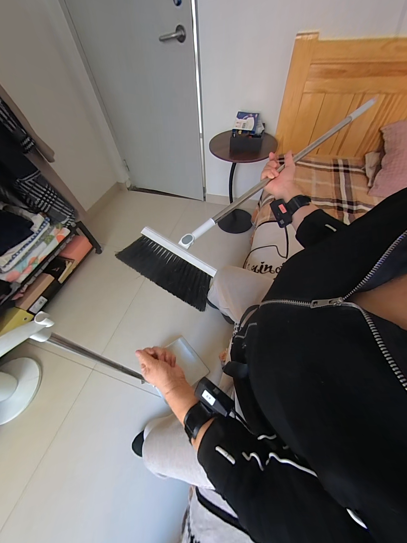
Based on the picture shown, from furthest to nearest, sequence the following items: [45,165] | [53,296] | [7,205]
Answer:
[53,296]
[7,205]
[45,165]

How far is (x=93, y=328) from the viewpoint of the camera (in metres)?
1.412

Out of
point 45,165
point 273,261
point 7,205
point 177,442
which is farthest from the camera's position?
point 7,205

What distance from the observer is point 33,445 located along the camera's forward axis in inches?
44.41

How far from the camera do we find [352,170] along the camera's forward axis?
3.451 ft

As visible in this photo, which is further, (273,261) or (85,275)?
(85,275)

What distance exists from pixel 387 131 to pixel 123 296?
195.7 cm

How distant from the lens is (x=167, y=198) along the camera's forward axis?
6.217 ft

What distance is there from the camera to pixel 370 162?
103.4cm

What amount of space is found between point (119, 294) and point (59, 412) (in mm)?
841

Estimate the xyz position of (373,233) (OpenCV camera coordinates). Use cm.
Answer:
(34.9, -7.7, 38.9)

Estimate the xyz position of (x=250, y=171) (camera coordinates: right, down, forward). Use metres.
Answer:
(0.355, -0.753, 1.435)

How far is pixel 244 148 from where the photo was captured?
1.022 metres

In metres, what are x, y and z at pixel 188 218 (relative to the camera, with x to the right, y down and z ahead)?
(-0.131, -0.478, 1.702)

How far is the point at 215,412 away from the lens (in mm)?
331

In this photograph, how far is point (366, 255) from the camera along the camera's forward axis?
15.53 inches

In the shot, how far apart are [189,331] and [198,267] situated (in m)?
0.732

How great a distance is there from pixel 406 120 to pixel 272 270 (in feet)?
3.515

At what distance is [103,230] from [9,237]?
77.2 centimetres

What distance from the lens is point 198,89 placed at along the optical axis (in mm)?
1358

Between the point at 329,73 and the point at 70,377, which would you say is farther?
the point at 70,377

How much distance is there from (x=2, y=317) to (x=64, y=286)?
363 mm

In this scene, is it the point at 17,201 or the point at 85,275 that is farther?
the point at 85,275
